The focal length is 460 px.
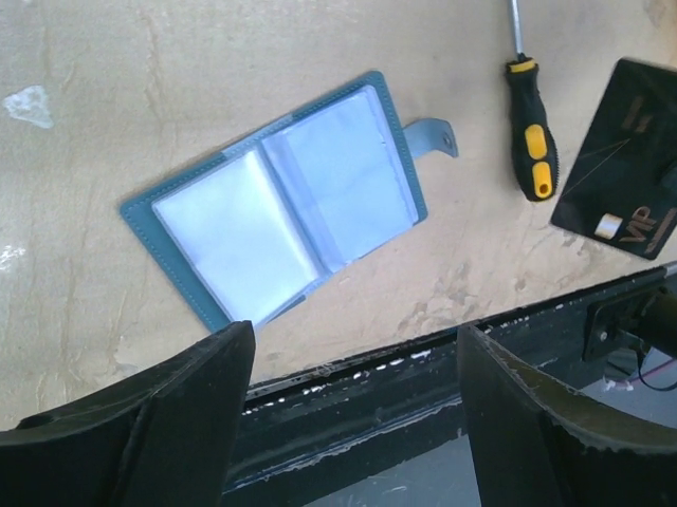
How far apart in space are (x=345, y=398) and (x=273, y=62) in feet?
0.779

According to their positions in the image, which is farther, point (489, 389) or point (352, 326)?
point (352, 326)

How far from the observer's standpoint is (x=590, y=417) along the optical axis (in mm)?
71

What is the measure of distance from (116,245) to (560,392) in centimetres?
22.1

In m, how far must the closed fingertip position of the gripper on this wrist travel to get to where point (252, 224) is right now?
0.123

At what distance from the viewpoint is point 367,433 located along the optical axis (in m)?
0.365

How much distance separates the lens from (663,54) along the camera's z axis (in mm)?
355

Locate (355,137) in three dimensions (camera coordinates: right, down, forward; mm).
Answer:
(11, -66, 261)

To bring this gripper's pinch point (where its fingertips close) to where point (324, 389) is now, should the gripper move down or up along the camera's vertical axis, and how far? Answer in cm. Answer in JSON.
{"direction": "down", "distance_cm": 7.3}

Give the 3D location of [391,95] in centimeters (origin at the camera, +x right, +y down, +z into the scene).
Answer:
(3.2, -9.4, 27.0)

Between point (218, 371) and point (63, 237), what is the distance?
0.514 feet

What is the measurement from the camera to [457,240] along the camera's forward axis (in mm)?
336

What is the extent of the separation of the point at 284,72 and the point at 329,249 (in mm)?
104

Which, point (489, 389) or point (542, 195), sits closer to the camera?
point (489, 389)

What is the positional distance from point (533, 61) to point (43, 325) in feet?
1.045

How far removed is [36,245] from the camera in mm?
225

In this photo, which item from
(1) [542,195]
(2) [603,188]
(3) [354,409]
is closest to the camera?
(2) [603,188]

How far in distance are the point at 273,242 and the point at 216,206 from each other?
3.8cm

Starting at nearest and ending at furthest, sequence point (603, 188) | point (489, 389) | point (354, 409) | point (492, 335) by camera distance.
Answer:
1. point (489, 389)
2. point (603, 188)
3. point (354, 409)
4. point (492, 335)

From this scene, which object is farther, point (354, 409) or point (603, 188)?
point (354, 409)

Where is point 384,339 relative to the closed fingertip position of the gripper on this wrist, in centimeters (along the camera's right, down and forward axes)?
(3.0, 4.0, 19.5)

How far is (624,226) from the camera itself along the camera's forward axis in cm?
20.9

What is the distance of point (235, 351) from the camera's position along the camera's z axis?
128 millimetres

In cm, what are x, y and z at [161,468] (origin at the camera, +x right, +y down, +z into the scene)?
(-3.2, 3.9, 8.5)

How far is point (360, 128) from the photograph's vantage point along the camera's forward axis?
25.9 centimetres

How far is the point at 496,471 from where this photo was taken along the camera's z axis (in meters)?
0.096

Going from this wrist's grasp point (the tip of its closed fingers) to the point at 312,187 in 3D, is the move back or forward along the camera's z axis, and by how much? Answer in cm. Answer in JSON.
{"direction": "forward", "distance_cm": 11.5}
